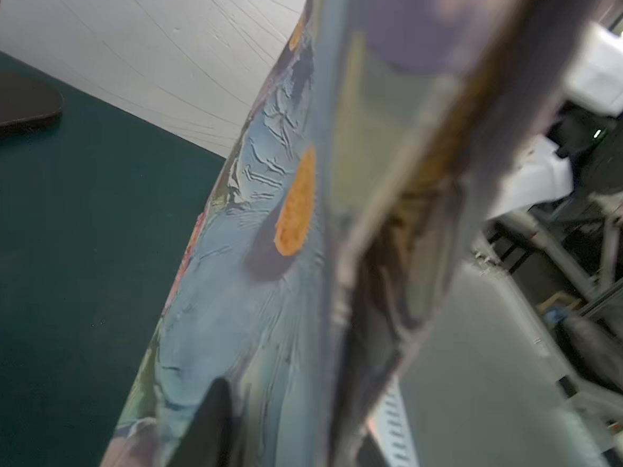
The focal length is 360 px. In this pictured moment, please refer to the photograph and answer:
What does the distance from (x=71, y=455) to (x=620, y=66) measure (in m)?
0.562

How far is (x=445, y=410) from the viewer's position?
0.511 m

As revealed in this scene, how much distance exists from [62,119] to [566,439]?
2.929 feet

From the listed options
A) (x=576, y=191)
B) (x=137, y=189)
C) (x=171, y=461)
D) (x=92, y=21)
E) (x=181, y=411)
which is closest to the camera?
(x=171, y=461)

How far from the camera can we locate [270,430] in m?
0.076

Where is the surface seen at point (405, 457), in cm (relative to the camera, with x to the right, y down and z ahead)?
(10.0, 22.7, 42.6)

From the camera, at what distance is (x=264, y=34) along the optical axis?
0.594 meters

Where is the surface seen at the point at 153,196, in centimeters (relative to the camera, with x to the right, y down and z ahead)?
(-22.8, -5.0, 49.1)

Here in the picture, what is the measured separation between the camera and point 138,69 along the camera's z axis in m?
0.610

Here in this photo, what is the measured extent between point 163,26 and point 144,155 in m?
0.224

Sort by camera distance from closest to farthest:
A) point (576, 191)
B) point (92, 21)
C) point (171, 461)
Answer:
point (171, 461) → point (576, 191) → point (92, 21)

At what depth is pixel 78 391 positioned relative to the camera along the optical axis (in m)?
0.291

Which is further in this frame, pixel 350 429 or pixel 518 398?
pixel 518 398

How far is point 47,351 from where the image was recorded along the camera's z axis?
296 mm

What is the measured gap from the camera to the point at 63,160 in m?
0.446

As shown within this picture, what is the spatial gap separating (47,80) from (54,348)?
18.97 inches

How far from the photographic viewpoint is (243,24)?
1.907ft

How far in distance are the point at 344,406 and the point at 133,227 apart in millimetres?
434

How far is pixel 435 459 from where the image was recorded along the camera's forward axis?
1.465 ft

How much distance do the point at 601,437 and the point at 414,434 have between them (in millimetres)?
417

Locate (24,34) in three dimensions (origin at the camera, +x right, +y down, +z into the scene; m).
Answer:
(-0.513, -0.332, 0.561)

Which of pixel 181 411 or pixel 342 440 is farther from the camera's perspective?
pixel 181 411

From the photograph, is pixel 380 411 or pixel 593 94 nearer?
pixel 593 94
